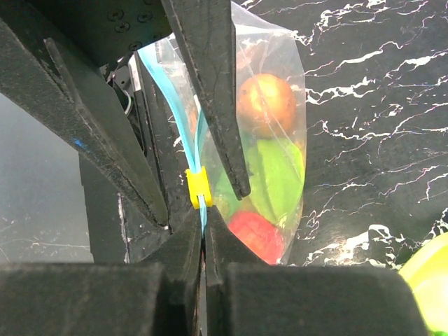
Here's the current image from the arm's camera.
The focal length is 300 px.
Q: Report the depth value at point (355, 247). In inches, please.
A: 13.4in
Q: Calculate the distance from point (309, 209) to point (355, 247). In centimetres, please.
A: 6.4cm
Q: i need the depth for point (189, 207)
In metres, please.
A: 0.406m
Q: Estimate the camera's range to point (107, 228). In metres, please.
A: 0.418m
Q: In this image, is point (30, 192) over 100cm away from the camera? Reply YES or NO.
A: NO
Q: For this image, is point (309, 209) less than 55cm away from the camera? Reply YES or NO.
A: YES
